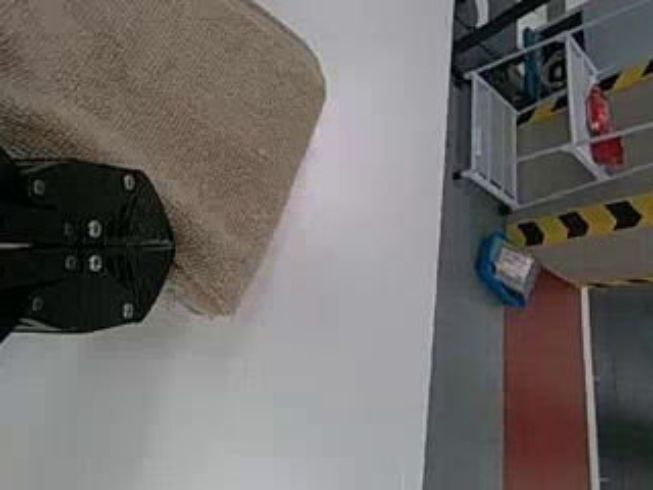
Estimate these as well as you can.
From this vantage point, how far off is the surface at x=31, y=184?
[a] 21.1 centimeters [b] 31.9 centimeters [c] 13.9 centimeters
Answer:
c
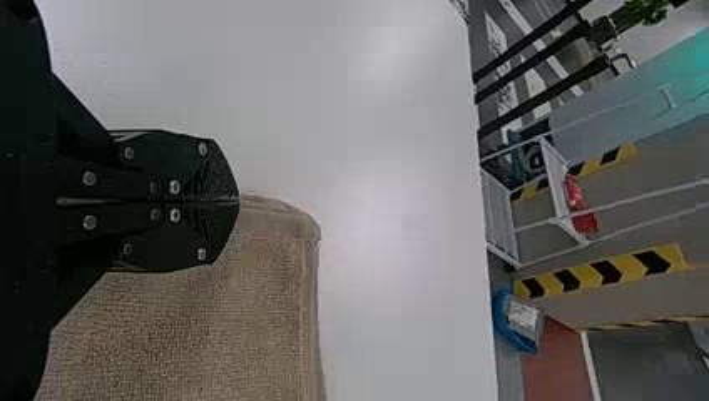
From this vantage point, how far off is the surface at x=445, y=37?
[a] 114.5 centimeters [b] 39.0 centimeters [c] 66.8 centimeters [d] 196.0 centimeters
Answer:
c
